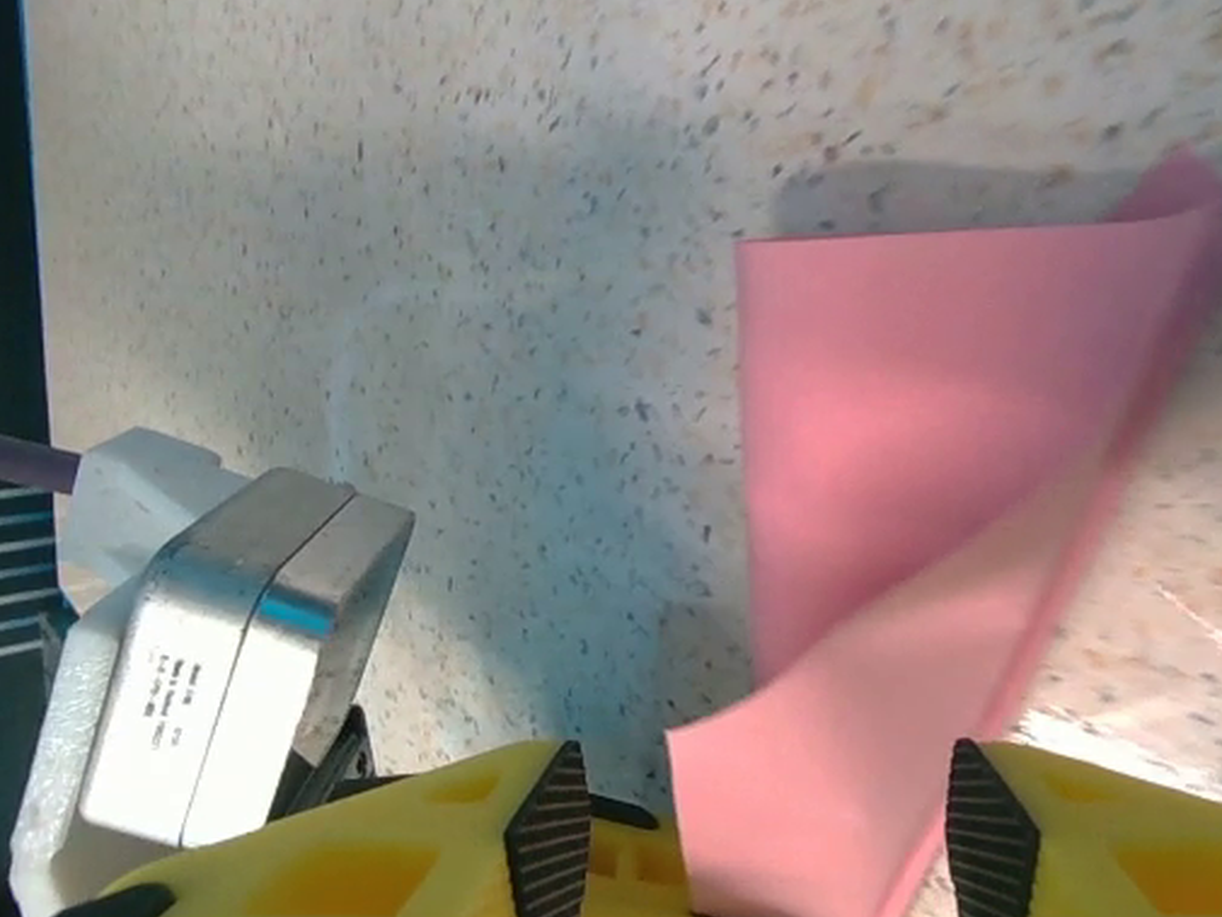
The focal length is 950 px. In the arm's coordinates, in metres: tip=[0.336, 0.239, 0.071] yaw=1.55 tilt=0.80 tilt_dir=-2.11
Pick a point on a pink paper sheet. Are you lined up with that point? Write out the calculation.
Pink paper sheet: pixel (952, 390)
Where the gripper would land, going straight down: (1051, 635)
Error right in the picture ≈ -0.016 m
Error up in the picture ≈ 0.037 m
Picture right, in the arm's axes = (cos(yaw), sin(yaw)) = (cos(1.55), sin(1.55)) = (0.021, 1.000)
Picture up, in the arm's axes = (-sin(yaw), cos(yaw)) = (-1.000, 0.021)
Move = error right × picture right + error up × picture up = -0.016 × (0.021, 1.000) + 0.037 × (-1.000, 0.021) = (-0.037, -0.015) m
Target = tip + move = (0.336, 0.239) + (-0.037, -0.015) = (0.299, 0.224) m
Distance to move = √((-0.037)² + (-0.015)²) = 0.040 m
Lined up (within 0.02 m)? 0.040 ≥ 0.02, so no
